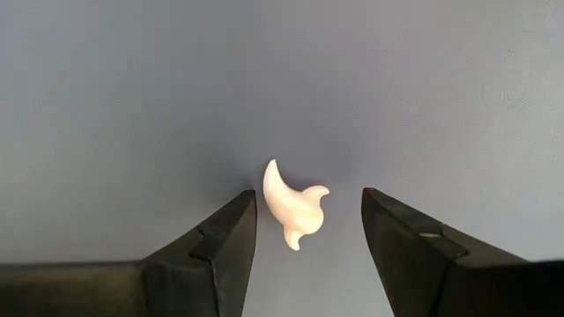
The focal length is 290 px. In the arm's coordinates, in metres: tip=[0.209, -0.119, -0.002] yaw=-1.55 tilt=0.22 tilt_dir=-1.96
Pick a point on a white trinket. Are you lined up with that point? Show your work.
White trinket: pixel (293, 211)
Going straight down, the gripper lands at: (309, 207)
Offset right in the picture ≈ -0.006 m
Offset up in the picture ≈ -0.001 m
Picture right, in the arm's axes = (cos(yaw), sin(yaw)) = (cos(-1.55), sin(-1.55)) = (0.021, -1.000)
Picture up, in the arm's axes = (-sin(yaw), cos(yaw)) = (1.000, 0.021)
Move = offset right × picture right + offset up × picture up = -0.006 × (0.021, -1.000) + (-0.001) × (1.000, 0.021) = (-0.001, 0.006) m
Target = tip + move = (0.209, -0.119) + (-0.001, 0.006) = (0.208, -0.113) m
Length of the move = √((-0.001)² + 0.006²) = 0.006 m
Lined up (within 0.02 m)? 0.006 < 0.02, so yes
